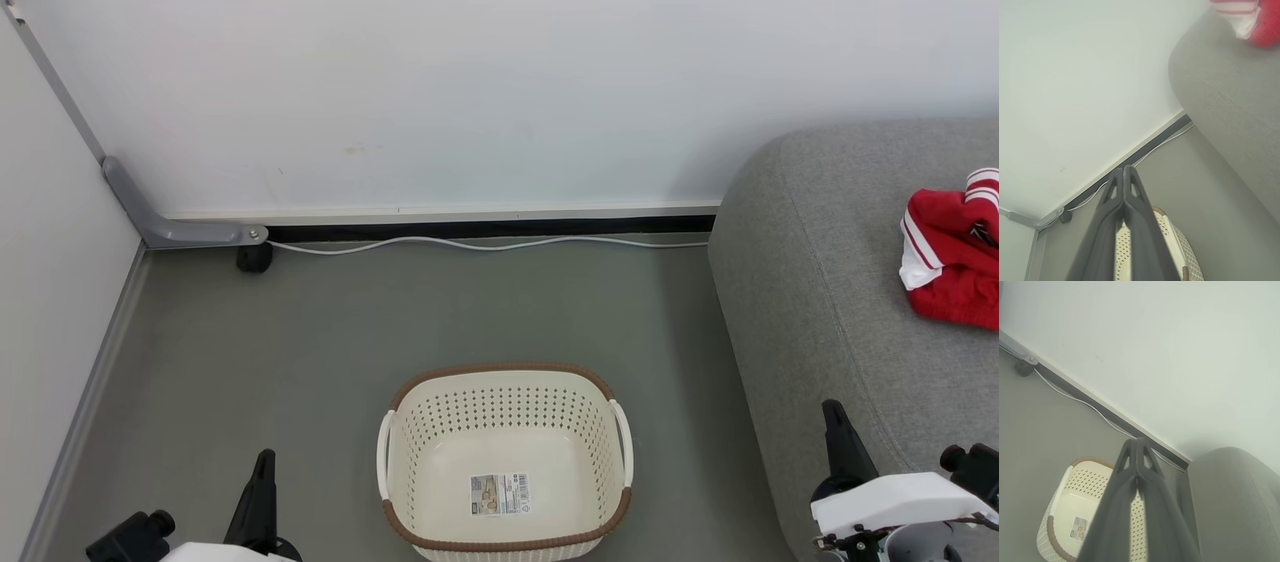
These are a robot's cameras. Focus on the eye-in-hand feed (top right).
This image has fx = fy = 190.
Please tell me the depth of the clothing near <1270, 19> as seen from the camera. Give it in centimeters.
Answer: It's about 22.6 centimetres away.
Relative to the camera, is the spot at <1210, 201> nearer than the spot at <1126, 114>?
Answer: Yes.
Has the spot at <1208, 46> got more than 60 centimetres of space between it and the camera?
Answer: No.
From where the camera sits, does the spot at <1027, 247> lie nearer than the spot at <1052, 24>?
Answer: No.
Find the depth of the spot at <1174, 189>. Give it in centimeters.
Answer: I'd say 66.9 centimetres.
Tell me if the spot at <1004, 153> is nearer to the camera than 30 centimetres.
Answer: No.
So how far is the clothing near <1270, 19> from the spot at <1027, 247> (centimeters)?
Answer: Approximately 114.1 centimetres.
